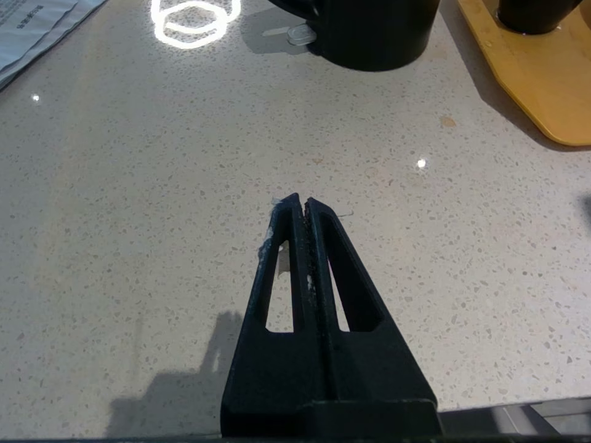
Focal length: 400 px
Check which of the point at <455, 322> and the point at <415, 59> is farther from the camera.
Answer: The point at <415, 59> is further away.
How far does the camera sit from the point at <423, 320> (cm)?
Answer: I'd say 29.8 cm.
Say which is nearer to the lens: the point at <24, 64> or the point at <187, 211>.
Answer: Closer: the point at <187, 211>
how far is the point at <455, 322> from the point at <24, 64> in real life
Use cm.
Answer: approx 49.4 cm
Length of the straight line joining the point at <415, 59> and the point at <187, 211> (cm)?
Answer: About 29.7 cm, straight-line.
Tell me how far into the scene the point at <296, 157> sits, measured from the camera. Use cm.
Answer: 36.9 cm from the camera.
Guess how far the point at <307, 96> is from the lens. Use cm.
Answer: It's roughly 41.0 cm from the lens.
